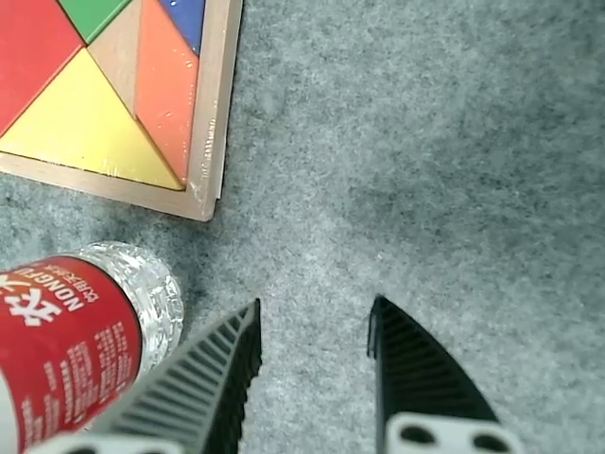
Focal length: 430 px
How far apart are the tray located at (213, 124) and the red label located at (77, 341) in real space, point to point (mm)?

about 84mm

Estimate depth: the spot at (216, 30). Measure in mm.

about 150mm

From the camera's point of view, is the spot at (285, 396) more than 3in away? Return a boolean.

true

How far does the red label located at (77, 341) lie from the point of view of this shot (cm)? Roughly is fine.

about 12cm

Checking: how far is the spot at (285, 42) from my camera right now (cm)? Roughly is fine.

about 15cm

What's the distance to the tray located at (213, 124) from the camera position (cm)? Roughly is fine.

about 16cm

